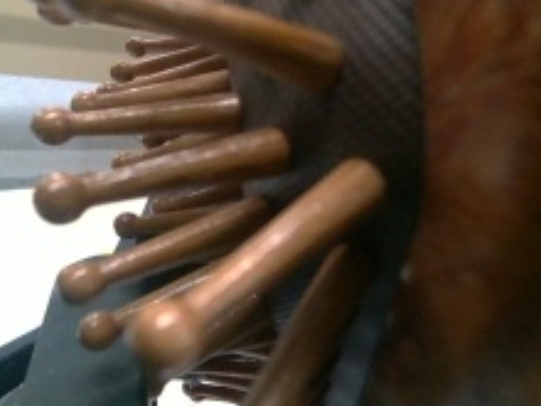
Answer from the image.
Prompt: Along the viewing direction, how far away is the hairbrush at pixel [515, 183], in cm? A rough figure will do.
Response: 5 centimetres

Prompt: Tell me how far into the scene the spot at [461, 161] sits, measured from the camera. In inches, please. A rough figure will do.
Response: 2 inches

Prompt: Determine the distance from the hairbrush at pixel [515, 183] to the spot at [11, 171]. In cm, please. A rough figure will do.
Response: 180 centimetres

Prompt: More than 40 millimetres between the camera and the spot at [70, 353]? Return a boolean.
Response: true

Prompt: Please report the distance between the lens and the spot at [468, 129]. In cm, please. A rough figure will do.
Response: 5 centimetres

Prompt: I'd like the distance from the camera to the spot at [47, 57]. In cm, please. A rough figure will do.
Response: 150 centimetres

